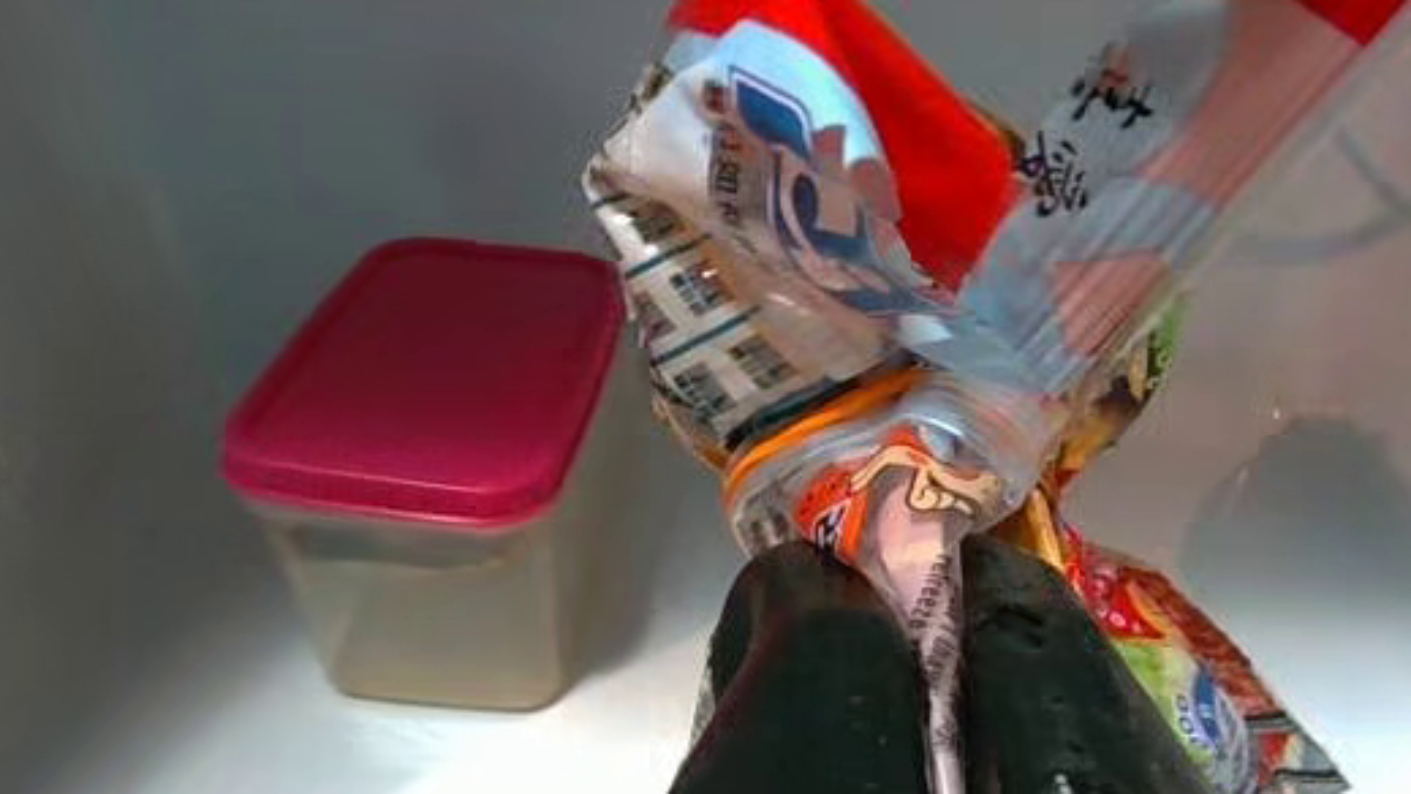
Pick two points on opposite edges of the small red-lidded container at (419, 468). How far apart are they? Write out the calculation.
Physical size: about 6.4 cm
Endpoints: (221, 441), (590, 493)
Apparent size = sqrt((590 - 221)^2 + (493 - 441)^2) = 373 px
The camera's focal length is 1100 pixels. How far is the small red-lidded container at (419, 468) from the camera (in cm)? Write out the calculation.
Distance = focal length * physical size / apparent size = 1100 * 6.4 / 373 = 18.9 cm
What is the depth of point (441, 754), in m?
0.22
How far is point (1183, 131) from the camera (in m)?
0.08
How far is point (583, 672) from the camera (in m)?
0.23
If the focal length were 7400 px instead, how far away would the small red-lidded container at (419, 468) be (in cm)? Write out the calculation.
Distance = focal length * physical size / apparent size = 7400 * 6.4 / 373 = 127.0 cm
